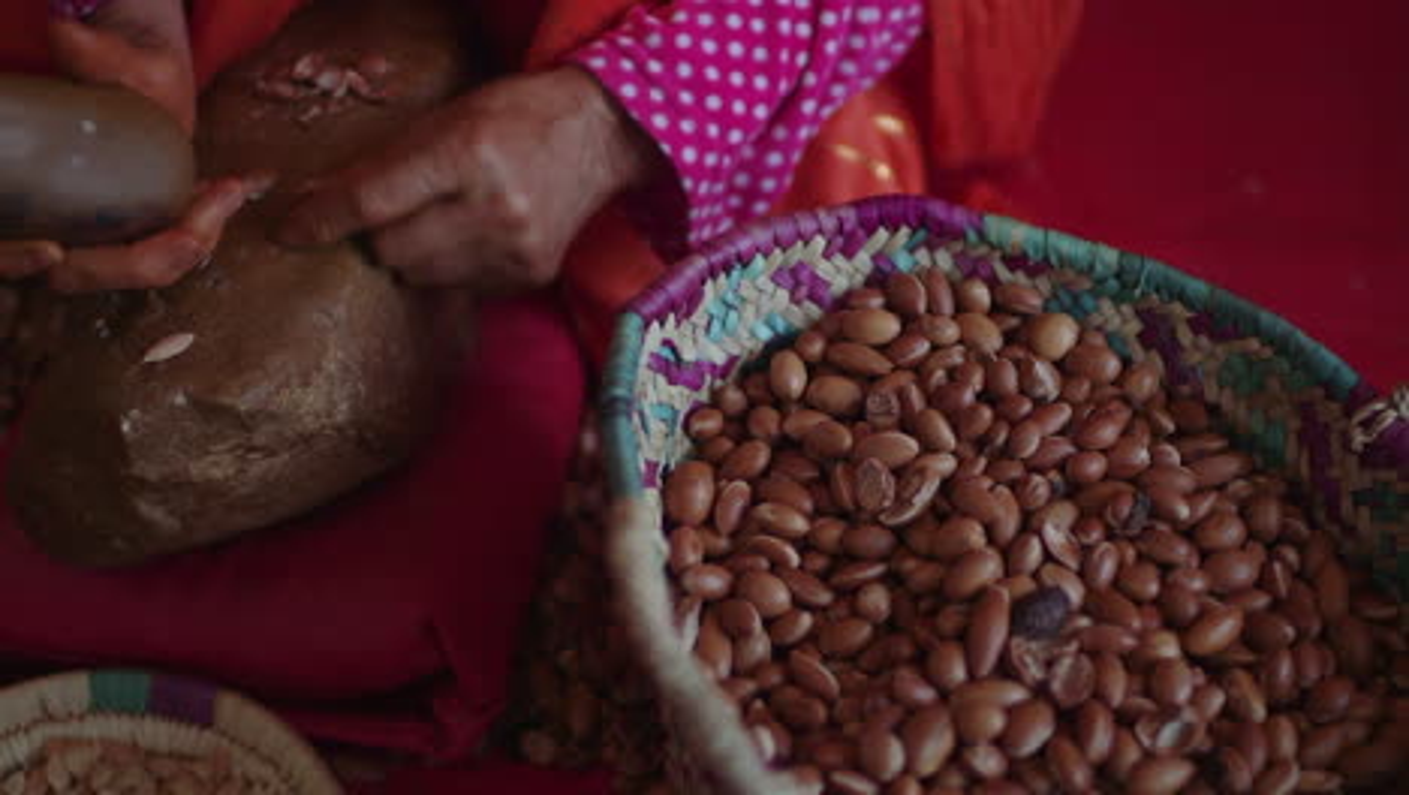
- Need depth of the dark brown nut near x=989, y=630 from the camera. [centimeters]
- 56.0cm
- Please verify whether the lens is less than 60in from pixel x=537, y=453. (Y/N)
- Y
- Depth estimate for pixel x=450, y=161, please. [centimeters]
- 64.6cm
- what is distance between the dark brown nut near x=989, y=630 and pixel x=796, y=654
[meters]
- 0.053m
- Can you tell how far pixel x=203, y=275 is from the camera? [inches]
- 25.1in
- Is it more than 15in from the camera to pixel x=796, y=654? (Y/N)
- Y
